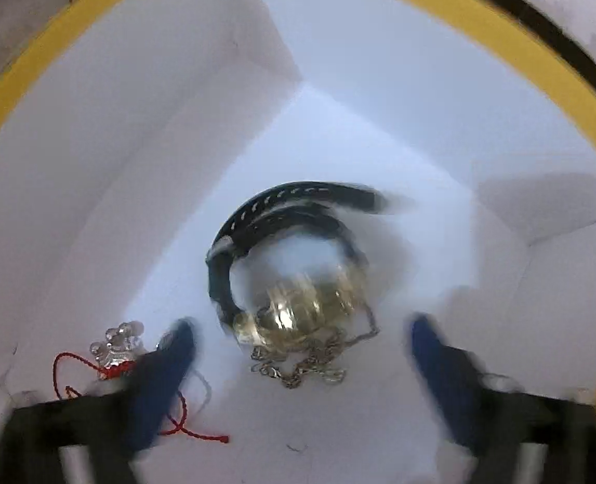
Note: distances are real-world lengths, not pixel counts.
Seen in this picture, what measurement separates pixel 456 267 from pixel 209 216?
0.138 metres

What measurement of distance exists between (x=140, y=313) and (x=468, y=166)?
0.642 ft

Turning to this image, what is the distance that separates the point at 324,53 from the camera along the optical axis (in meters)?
0.149

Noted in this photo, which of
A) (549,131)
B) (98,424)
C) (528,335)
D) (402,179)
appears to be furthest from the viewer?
(402,179)

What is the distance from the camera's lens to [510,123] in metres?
0.109

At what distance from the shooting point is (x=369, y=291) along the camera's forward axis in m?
0.159

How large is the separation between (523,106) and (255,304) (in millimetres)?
154

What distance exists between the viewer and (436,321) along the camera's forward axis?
15.5 centimetres

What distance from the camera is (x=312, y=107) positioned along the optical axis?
7.06 inches

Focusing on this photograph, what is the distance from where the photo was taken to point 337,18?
0.121 m

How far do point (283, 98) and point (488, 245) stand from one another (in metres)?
0.151

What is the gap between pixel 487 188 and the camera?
15.5 centimetres

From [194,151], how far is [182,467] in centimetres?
18.2

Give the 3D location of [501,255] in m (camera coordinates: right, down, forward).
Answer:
(0.120, 0.008, 0.161)

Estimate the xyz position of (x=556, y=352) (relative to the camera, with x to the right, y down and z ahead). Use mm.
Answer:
(105, 46, 92)

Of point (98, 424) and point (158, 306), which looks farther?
point (158, 306)

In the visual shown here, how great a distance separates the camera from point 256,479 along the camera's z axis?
13.6cm

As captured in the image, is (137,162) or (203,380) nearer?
(203,380)

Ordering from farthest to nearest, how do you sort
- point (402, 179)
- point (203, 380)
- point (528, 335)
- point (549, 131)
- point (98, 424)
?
point (402, 179) → point (203, 380) → point (528, 335) → point (549, 131) → point (98, 424)

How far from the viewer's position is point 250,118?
17.8cm

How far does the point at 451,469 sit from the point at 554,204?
0.470ft

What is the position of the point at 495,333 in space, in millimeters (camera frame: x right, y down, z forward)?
(111, 52, 149)

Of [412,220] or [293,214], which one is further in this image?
[412,220]
